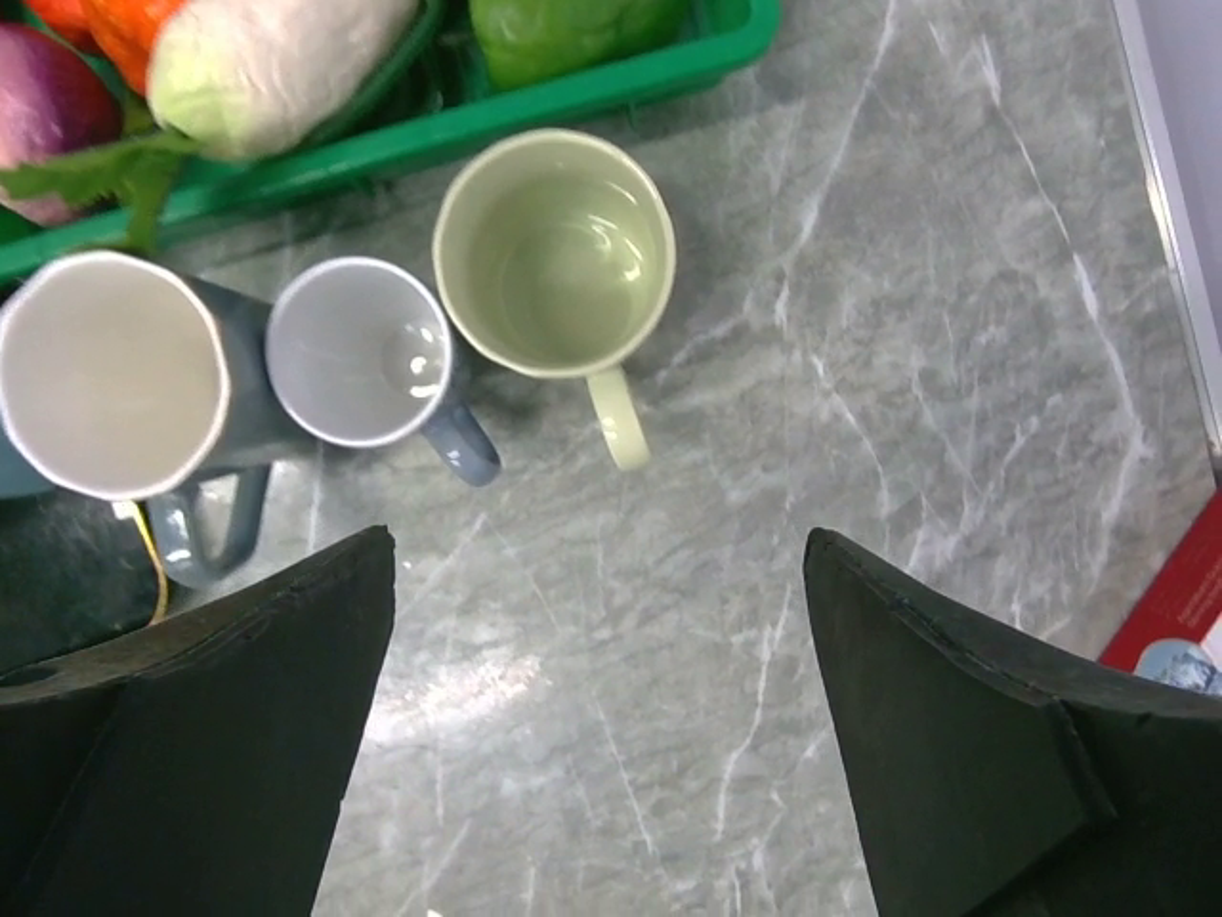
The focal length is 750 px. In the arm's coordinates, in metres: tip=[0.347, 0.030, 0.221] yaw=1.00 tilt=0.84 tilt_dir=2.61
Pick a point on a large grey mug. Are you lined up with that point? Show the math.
Large grey mug: at (138, 396)
Spot straight below the gripper: (637, 475)
Offset right in the picture: about -0.177 m
Offset up in the picture: about 0.035 m
Picture right, in the arm's axes = (cos(yaw), sin(yaw)) = (cos(1.00), sin(1.00)) = (0.540, 0.841)
Picture up, in the arm's axes = (-sin(yaw), cos(yaw)) = (-0.841, 0.540)
Move = offset right * picture right + offset up * picture up = -0.177 * (0.540, 0.841) + 0.035 * (-0.841, 0.540) = (-0.125, -0.130) m
New position = tip + move = (0.347, 0.030) + (-0.125, -0.130) = (0.222, -0.100) m
Length of the move = sqrt((-0.125)^2 + (-0.130)^2) = 0.180 m
Lined up (within 0.02 m)? 0.180 >= 0.02, so no
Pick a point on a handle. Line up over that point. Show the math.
Handle: at (608, 386)
Spot straight below the gripper: (637, 475)
Offset right in the picture: about -0.008 m
Offset up in the picture: about 0.038 m
Picture right, in the arm's axes = (cos(yaw), sin(yaw)) = (cos(1.00), sin(1.00)) = (0.540, 0.841)
Picture up, in the arm's axes = (-sin(yaw), cos(yaw)) = (-0.841, 0.540)
Move = offset right * picture right + offset up * picture up = -0.008 * (0.540, 0.841) + 0.038 * (-0.841, 0.540) = (-0.036, 0.014) m
New position = tip + move = (0.347, 0.030) + (-0.036, 0.014) = (0.311, 0.044) m
Length of the move = sqrt((-0.036)^2 + 0.014^2) = 0.039 m
Lined up before moving (within 0.02 m)? 0.039 >= 0.02, so no
